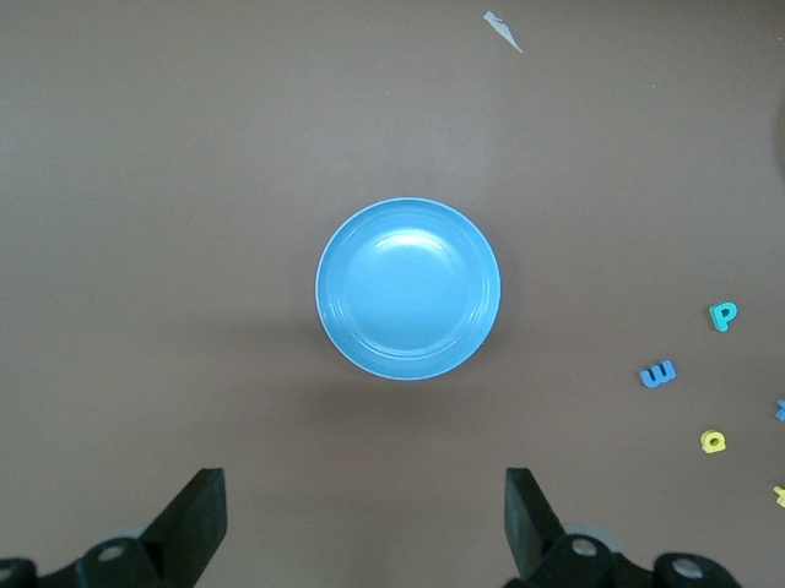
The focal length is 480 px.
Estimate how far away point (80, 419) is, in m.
0.547
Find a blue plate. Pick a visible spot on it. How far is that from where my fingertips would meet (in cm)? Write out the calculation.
Where the fingertips would meet: pixel (366, 478), depth ~ 16.4 cm
Blue plate: pixel (409, 288), depth ~ 52.6 cm
Forward = object depth - fingertip depth = 52.6 - 16.4 = 36.2 cm
Right of the fingertips ~ 2.4 cm
Down from the fingertips ~ -7.4 cm
Total distance = sqrt(forward**2 + right**2 + down**2) = sqrt(36.2**2 + 2.4**2 + (-7.4)**2) = 37.0 cm
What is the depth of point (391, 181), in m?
0.514
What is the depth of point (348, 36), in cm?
49.2
